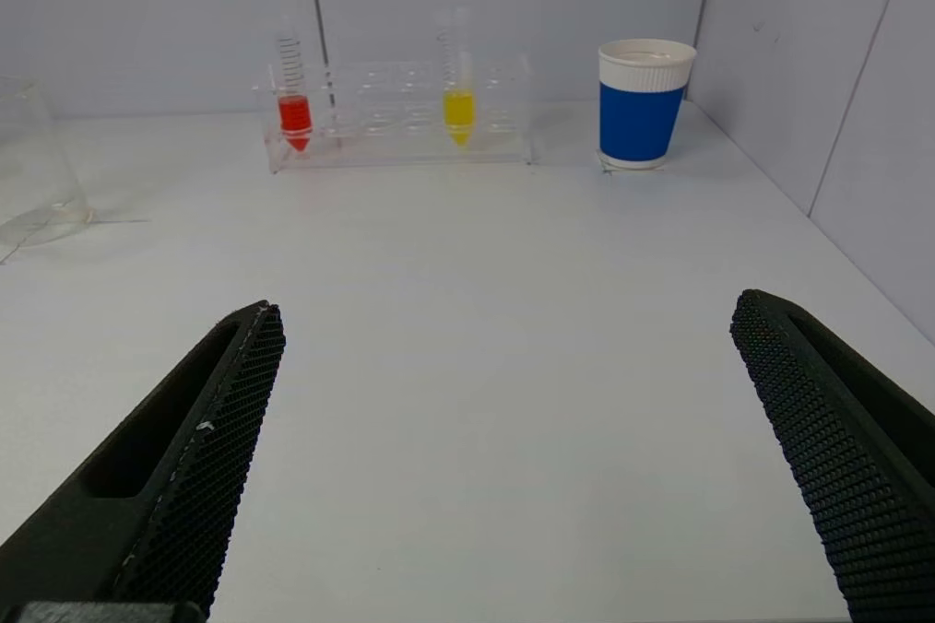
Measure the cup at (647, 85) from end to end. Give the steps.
True span ≈ 11.0 cm
Edge pixels: (647, 39), (647, 168)
Span in pixels = 168 - 39 = 129 px
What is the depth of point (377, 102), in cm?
66.9
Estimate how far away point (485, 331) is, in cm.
34.9
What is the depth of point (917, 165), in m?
0.336
